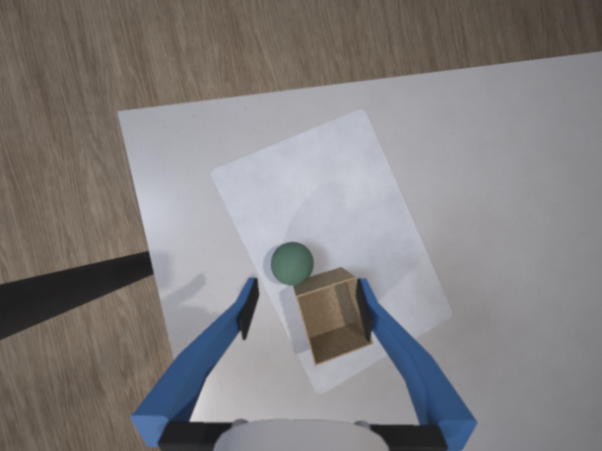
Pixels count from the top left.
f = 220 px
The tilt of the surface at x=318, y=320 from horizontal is 0°.
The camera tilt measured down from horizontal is 84°.
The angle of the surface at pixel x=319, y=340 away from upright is 1°.
